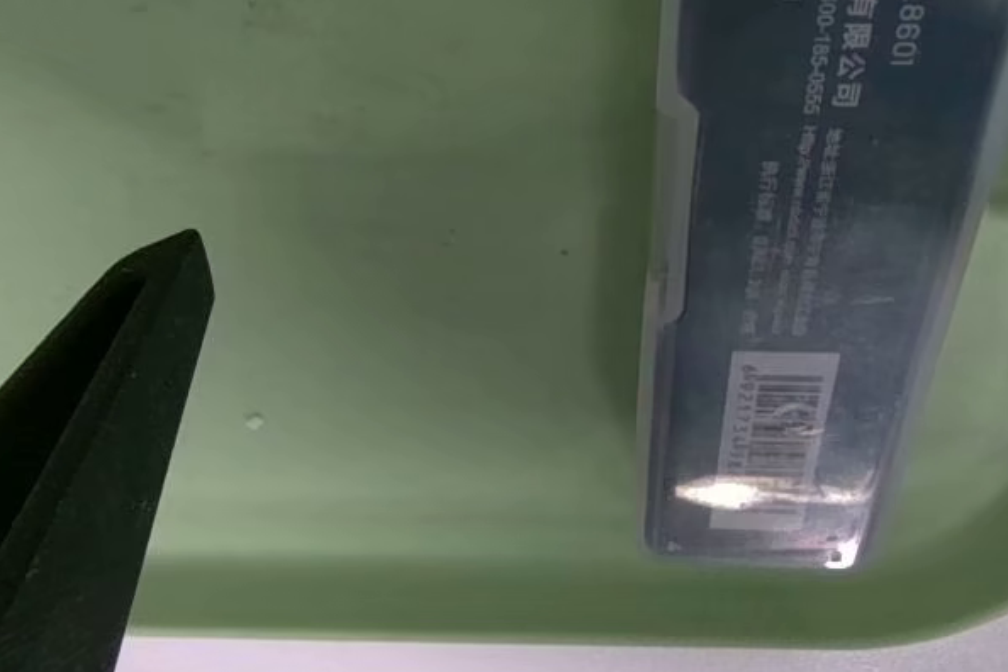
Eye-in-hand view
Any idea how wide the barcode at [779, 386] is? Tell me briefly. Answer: Around 0.013 m, I'd say.
